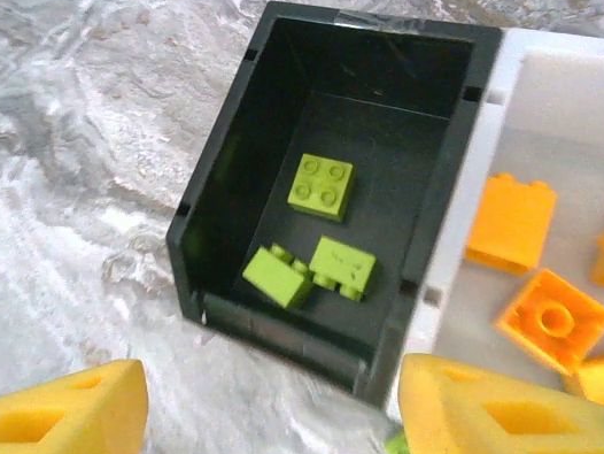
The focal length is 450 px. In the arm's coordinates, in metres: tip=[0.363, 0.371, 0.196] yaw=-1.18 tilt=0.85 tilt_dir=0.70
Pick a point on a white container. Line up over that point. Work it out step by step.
White container: pixel (543, 105)
Spot straight below the gripper: (365, 373)
Offset right in the image ~ 0.099 m
Offset up in the image ~ 0.122 m
Image right, in the arm's axes = (cos(yaw), sin(yaw)) = (cos(-1.18), sin(-1.18)) = (0.381, -0.925)
Image up, in the arm's axes = (-sin(yaw), cos(yaw)) = (0.925, 0.381)
Move = offset right * image right + offset up * image up = 0.099 * (0.381, -0.925) + 0.122 * (0.925, 0.381) = (0.151, -0.045) m
Goal = tip + move = (0.363, 0.371) + (0.151, -0.045) = (0.514, 0.326) m
Distance to move = sqrt(0.151**2 + (-0.045)**2) = 0.158 m
Lined up before moving (within 0.02 m)? 0.158 >= 0.02, so no
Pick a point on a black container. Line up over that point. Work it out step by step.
Black container: pixel (215, 208)
Spot straight below the gripper: (365, 373)
Offset right in the image ~ -0.069 m
Offset up in the image ~ 0.085 m
Image right, in the arm's axes = (cos(yaw), sin(yaw)) = (cos(-1.18), sin(-1.18)) = (0.381, -0.925)
Image up, in the arm's axes = (-sin(yaw), cos(yaw)) = (0.925, 0.381)
Move = offset right * image right + offset up * image up = -0.069 * (0.381, -0.925) + 0.085 * (0.925, 0.381) = (0.052, 0.096) m
Goal = tip + move = (0.363, 0.371) + (0.052, 0.096) = (0.415, 0.467) m
Distance to move = sqrt(0.052**2 + 0.096**2) = 0.109 m
Lined up before moving (within 0.02 m)? 0.109 >= 0.02, so no
